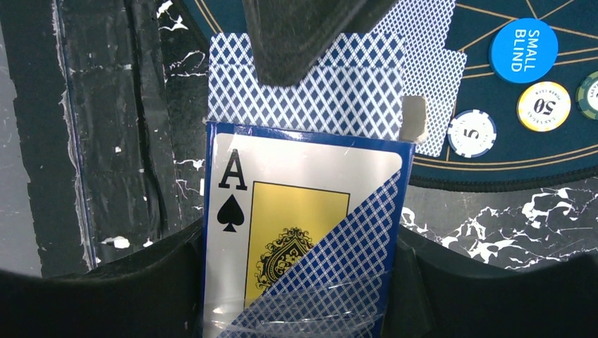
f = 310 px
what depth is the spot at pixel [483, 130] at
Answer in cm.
Somewhere near 25.3 cm.

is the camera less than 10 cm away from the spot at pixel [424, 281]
yes

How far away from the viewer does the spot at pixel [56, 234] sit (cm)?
About 29.8 cm.

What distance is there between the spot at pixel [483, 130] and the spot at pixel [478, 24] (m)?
Looks like 0.087 m.

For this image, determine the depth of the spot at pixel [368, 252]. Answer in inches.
The spot at pixel [368, 252] sits about 3.8 in away.

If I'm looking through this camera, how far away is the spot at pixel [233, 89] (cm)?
Around 9.8 cm.

